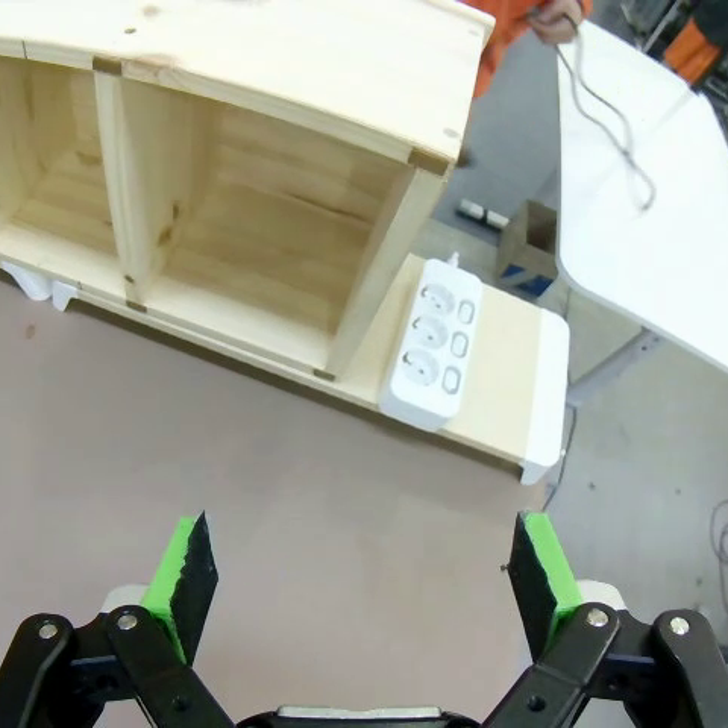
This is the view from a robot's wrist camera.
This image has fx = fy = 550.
gripper aperture needed for the white power strip at (431,335)?
[1] 1.3 inches [2] 2.7 inches [3] 0.6 inches [4] 5.4 inches
2
Of the white side table at (684,258) and the white power strip at (431,335), which sits deeper in the scene?
[1] the white power strip [2] the white side table
2
